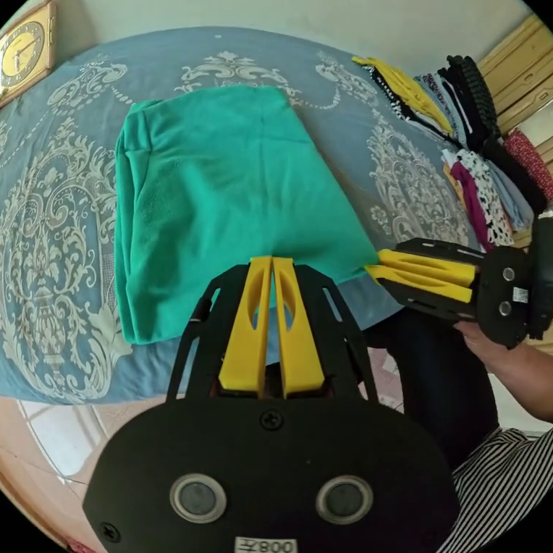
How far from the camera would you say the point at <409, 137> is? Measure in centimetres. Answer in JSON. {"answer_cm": 44.7}
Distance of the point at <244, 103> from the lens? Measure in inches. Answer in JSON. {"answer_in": 9.9}
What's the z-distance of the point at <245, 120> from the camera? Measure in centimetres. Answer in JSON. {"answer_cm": 25.5}
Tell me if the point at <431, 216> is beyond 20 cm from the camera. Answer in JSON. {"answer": true}
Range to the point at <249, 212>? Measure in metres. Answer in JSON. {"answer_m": 0.212}
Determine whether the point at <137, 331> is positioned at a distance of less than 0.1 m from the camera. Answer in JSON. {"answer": false}
